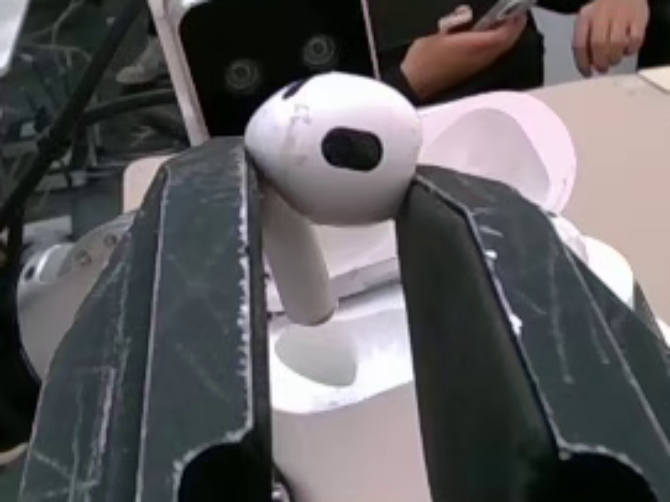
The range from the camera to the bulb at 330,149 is 10 cm.
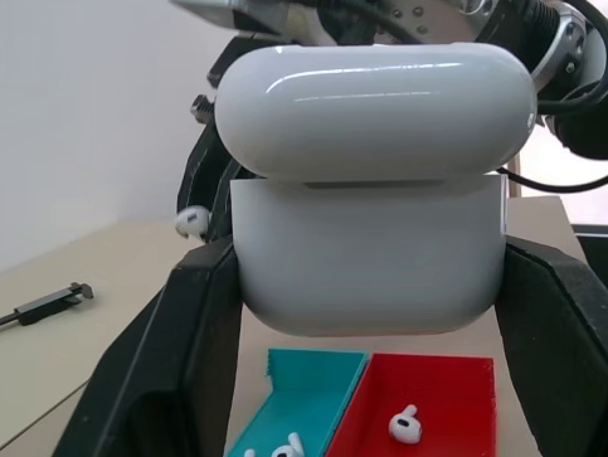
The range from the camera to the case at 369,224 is 9 cm.
